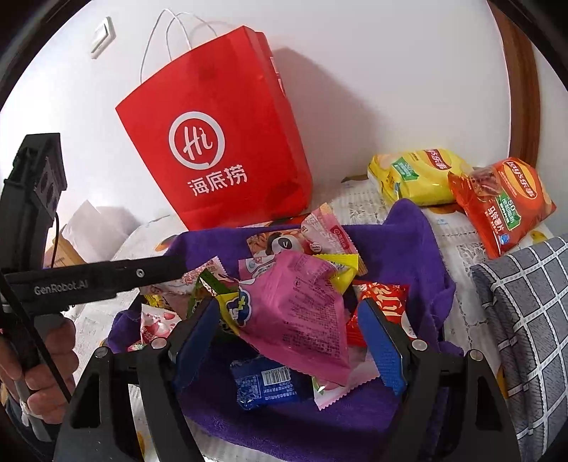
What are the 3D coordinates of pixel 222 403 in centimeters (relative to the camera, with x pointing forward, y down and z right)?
(13.7, 13.3, -5.4)

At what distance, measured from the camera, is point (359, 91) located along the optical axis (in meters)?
0.27

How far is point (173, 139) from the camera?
0.24 m

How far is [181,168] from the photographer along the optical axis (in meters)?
0.27

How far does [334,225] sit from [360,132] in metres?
0.21

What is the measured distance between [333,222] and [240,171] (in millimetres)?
142

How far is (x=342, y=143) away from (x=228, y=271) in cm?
27.4

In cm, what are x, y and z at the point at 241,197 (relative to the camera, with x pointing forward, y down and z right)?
(29.9, -6.2, -6.7)

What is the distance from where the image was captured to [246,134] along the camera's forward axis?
233mm

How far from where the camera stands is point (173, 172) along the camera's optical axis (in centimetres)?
27.8

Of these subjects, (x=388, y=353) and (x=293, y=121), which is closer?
(x=388, y=353)

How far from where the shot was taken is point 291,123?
278mm

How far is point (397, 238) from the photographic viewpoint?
19.2 cm

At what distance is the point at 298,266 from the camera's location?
0.491 feet

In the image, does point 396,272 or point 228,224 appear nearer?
point 396,272

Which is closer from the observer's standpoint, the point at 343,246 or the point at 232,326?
the point at 232,326

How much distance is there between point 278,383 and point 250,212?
239 millimetres

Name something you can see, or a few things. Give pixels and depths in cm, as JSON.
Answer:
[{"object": "pink packet", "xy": [302, 313], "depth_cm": 12.7}, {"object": "blue packet", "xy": [266, 386], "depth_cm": 13.2}]
